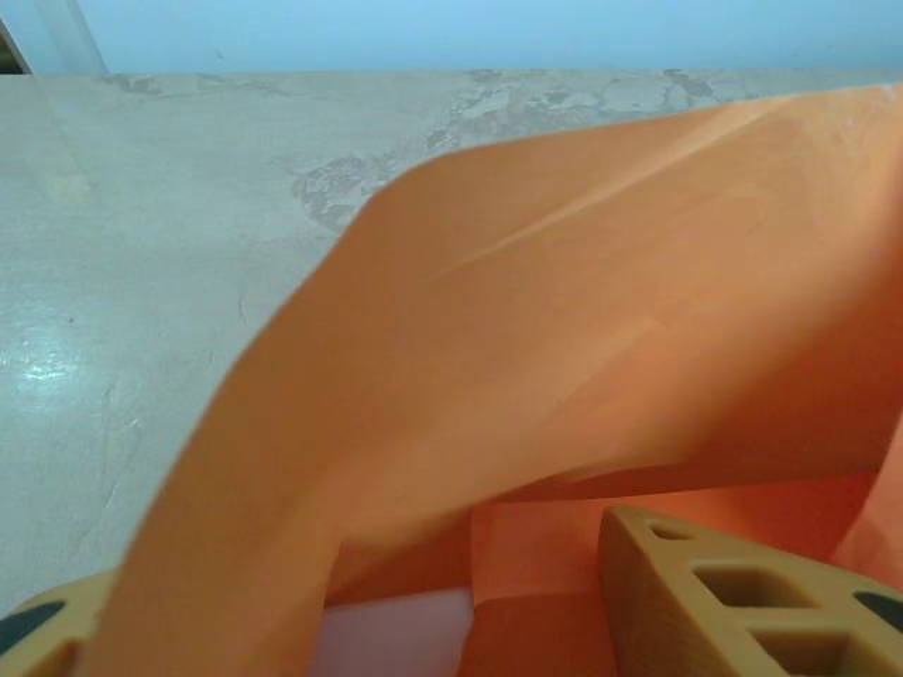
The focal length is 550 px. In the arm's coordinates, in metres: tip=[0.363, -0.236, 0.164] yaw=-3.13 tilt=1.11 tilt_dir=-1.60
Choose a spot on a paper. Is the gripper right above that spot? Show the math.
Paper: pixel (728, 285)
Going straight down, the gripper lands at: (417, 656)
Error right in the picture ≈ 0.038 m
Error up in the picture ≈ 0.026 m
Picture right, in the arm's axes = (cos(yaw), sin(yaw)) = (cos(-3.13), sin(-3.13)) = (-1.000, -0.012)
Picture up, in the arm's axes = (-sin(yaw), cos(yaw)) = (0.012, -1.000)
Move = error right × picture right + error up × picture up = 0.038 × (-1.000, -0.012) + 0.026 × (0.012, -1.000) = (-0.038, -0.026) m
New position = tip + move = (0.363, -0.236) + (-0.038, -0.026) = (0.325, -0.262) m
Distance to move = √((-0.038)² + (-0.026)²) = 0.046 m
Lined up (within 0.02 m)? 0.046 ≥ 0.02, so no
